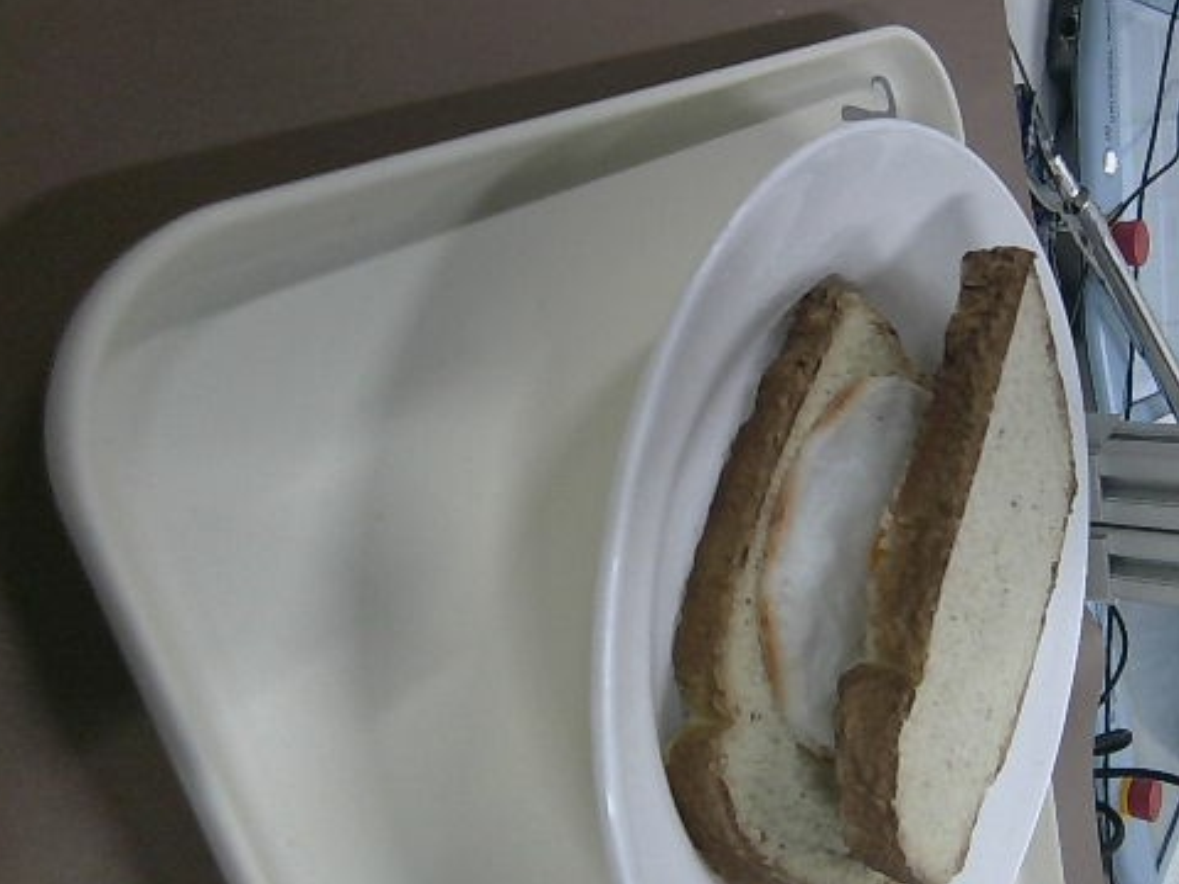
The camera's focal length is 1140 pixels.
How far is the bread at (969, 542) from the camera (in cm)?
26.3
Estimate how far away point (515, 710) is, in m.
0.222
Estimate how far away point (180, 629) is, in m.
0.167
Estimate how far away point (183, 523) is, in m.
0.167
